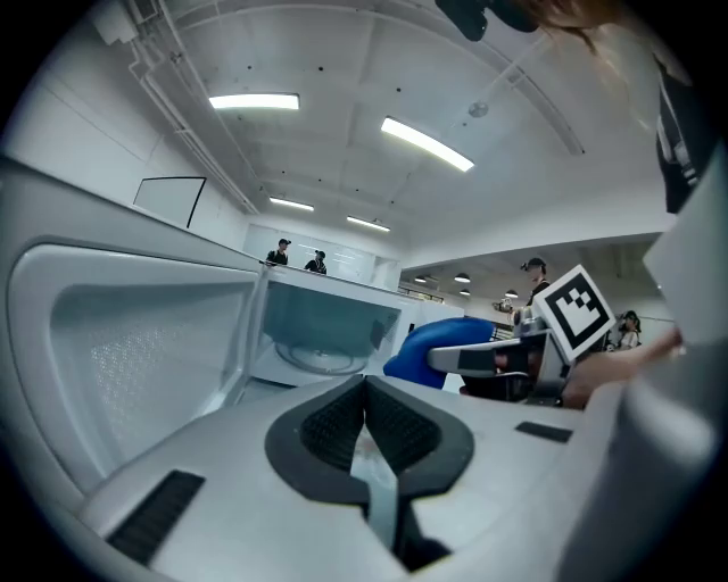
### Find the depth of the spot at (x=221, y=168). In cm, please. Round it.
256

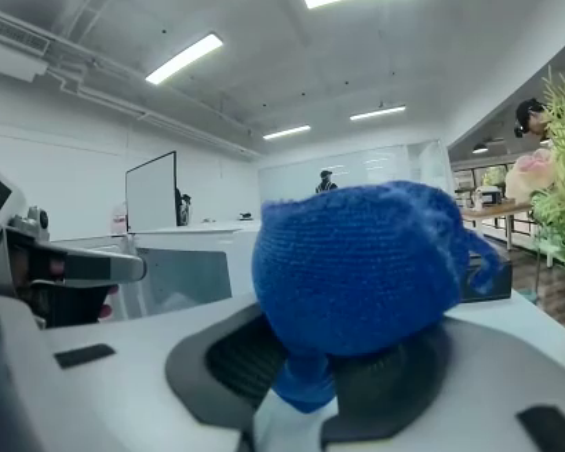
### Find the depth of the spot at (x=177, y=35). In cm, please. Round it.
224

